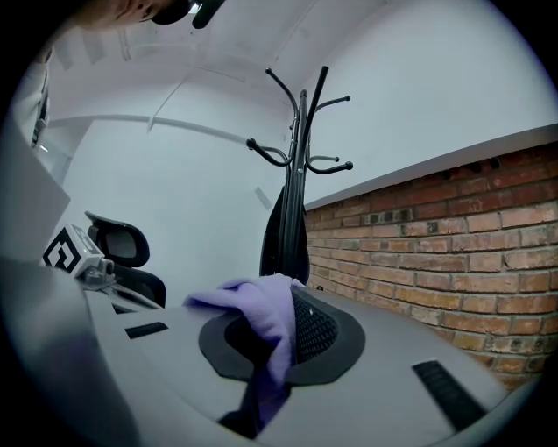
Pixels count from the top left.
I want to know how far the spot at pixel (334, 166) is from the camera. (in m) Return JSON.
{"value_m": 0.58}
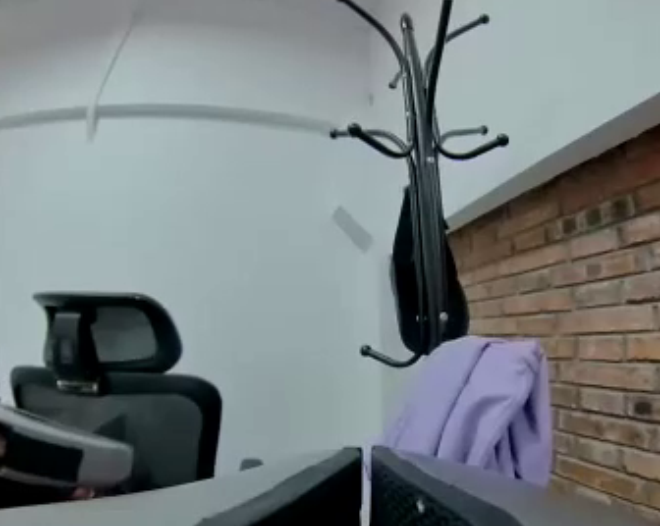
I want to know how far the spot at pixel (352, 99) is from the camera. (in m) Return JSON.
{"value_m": 1.57}
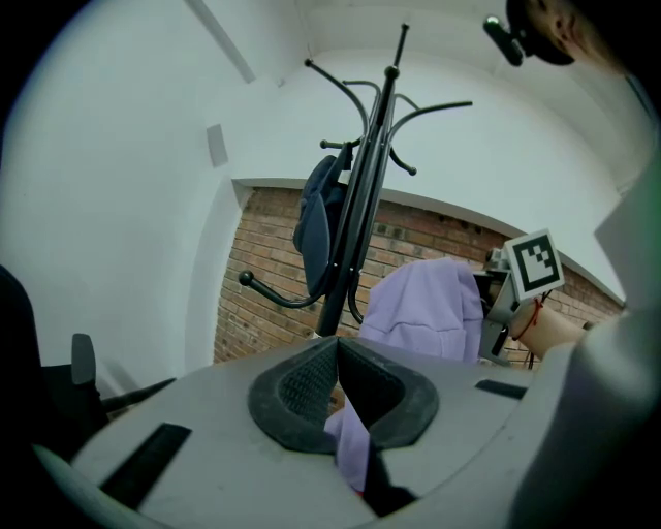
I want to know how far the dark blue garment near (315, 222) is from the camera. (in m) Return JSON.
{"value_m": 0.20}
